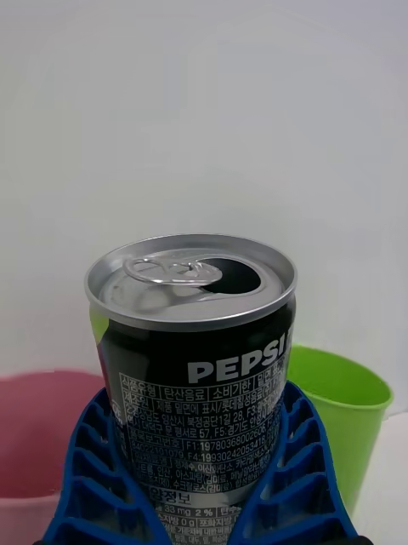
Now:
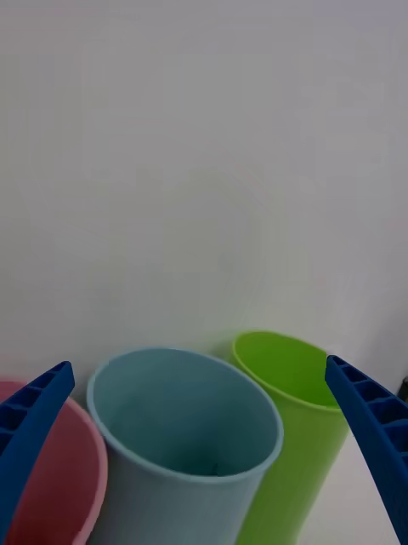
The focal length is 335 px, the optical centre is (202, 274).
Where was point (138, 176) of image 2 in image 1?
[175, 225]
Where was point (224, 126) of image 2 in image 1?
[239, 181]
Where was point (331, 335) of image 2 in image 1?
[378, 355]
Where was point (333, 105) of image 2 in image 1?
[337, 149]
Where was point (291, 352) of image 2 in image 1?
[326, 367]
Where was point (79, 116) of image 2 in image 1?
[131, 190]
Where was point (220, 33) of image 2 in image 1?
[228, 118]
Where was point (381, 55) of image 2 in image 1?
[378, 103]
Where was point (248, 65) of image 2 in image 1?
[253, 134]
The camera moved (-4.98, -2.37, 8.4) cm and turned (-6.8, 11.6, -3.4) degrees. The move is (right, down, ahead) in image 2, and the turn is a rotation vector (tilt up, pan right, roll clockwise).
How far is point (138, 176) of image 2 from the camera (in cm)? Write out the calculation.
Match in image 1: (175, 225)
Lens distortion: small
With the camera's turn undone = (175, 225) rotated by (6.8, -11.6, 3.4) degrees = (107, 177)
Shift in x = 107 − 138 = -31 px
Pixels from centre = 107 − 202 = -95 px
Depth = (focal length × move right − pixels from centre × move ahead) / shift = (335 × (-4.98) − (-95) × 8.4) / (-31) = (-1668.3 − (-798)) / (-31) = -870.3 / (-31) = 28.1 cm
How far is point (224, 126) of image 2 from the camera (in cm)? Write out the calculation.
Match in image 1: (239, 181)
Lens distortion: small
With the camera's turn undone = (239, 181) rotated by (6.8, -11.6, 3.4) degrees = (178, 137)
Shift in x = 178 − 224 = -46 px
Pixels from centre = 178 − 202 = -24 px
Depth = (focal length × move right − pixels from centre × move ahead) / shift = (335 × (-4.98) − (-24) × 8.4) / (-46) = (-1668.3 − (-201.6)) / (-46) = -1466.7 / (-46) = 31.9 cm
